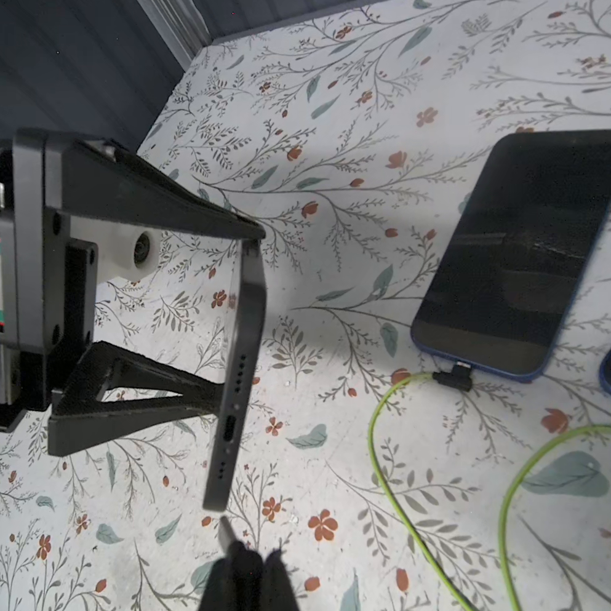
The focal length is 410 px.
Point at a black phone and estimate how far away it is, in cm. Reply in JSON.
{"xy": [503, 285], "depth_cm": 23.3}
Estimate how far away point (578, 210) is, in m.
0.227
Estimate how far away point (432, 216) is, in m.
0.283
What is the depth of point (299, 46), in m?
0.460
